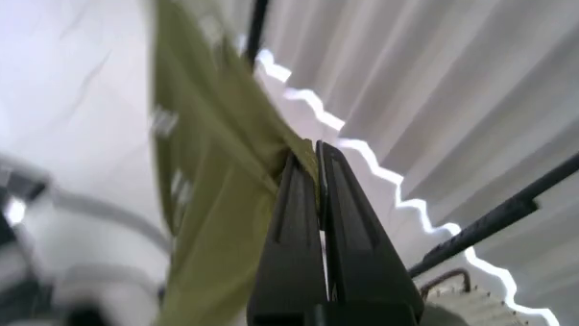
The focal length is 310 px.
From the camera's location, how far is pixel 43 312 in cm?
45.3

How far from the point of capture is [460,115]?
3.800ft

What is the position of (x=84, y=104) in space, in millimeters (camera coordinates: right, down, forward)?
(-878, -252, 1307)

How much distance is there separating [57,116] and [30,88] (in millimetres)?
196

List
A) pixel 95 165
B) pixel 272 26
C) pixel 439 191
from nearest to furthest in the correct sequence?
pixel 95 165
pixel 439 191
pixel 272 26

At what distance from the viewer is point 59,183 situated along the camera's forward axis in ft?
3.514

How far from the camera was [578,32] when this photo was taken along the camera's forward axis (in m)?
0.837

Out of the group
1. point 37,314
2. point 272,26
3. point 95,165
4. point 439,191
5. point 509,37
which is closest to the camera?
point 37,314

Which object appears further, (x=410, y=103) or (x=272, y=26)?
(x=272, y=26)

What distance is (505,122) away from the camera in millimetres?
1053

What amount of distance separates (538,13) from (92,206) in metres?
1.527

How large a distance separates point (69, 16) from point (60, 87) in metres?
0.562

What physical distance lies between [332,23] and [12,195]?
137.0 centimetres

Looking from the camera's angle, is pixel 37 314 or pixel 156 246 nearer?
pixel 37 314

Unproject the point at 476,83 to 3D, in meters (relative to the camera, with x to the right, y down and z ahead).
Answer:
(0.656, -0.279, 1.075)

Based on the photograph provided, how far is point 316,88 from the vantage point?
163.0 centimetres

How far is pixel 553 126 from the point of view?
961 mm

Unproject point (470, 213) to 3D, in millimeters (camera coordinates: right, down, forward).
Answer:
(756, 208, 1283)

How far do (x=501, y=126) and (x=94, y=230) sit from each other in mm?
1429

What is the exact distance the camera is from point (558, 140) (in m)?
0.970

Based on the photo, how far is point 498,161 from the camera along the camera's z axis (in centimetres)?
111.2

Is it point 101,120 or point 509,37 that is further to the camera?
point 101,120

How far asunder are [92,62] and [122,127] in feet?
1.473
